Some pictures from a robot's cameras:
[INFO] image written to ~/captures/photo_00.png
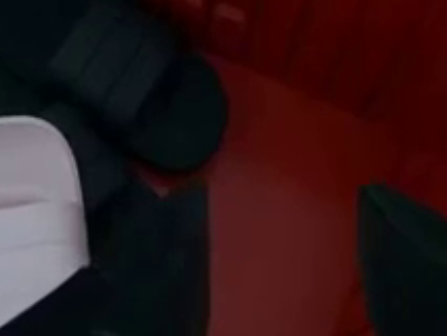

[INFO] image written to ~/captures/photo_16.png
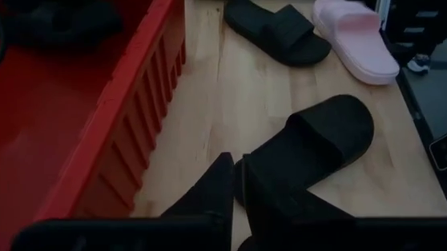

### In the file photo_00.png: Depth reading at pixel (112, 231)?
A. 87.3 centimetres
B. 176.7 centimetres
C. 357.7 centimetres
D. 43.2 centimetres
D. 43.2 centimetres

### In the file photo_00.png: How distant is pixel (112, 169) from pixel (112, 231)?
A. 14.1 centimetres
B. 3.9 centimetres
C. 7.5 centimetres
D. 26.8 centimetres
B. 3.9 centimetres

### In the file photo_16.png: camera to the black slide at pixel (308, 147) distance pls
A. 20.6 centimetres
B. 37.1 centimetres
B. 37.1 centimetres

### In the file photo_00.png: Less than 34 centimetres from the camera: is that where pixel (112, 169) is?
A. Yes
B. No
B. No

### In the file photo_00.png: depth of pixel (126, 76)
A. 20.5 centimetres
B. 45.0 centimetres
B. 45.0 centimetres

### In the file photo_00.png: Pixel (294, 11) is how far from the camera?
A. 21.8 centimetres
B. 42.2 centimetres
B. 42.2 centimetres

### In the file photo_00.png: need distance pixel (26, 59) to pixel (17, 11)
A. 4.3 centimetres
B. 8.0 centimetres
A. 4.3 centimetres

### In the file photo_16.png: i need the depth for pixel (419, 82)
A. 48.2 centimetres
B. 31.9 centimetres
A. 48.2 centimetres

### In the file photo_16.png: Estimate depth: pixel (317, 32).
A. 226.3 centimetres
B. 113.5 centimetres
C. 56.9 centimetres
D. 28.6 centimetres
C. 56.9 centimetres

